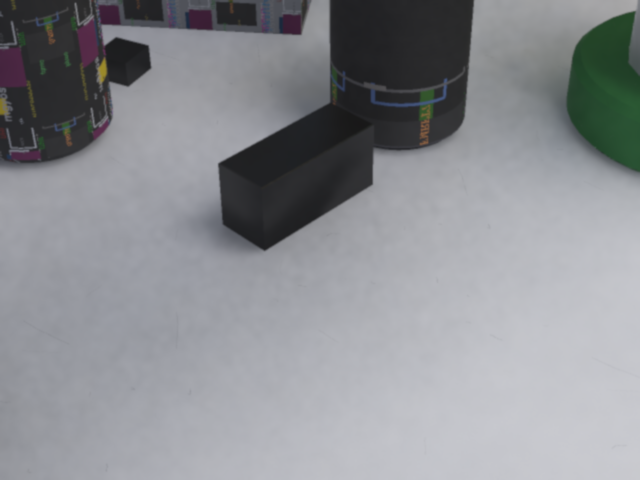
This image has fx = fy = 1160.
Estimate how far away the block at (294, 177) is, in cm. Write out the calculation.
True span ≈ 8.5 cm
Edges: (222, 217), (373, 134)
Apparent span = sqrt((373 - 222)^2 + (217 - 134)^2) = 172 px
Distance = focal length * true span / apparent span = 1160 * 8.5 / 172 = 57.3 cm
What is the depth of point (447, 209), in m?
0.571
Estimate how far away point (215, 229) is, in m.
0.560
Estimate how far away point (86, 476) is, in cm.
44.0
